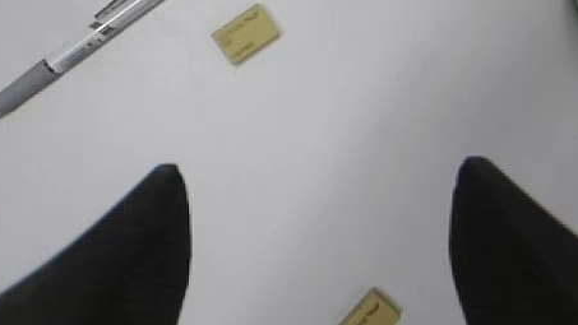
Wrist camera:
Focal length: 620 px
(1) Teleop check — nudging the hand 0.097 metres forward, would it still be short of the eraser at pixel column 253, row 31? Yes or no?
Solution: Yes.
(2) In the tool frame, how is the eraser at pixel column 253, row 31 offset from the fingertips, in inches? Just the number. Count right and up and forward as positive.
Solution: [-1.4, -1.8, 8.9]
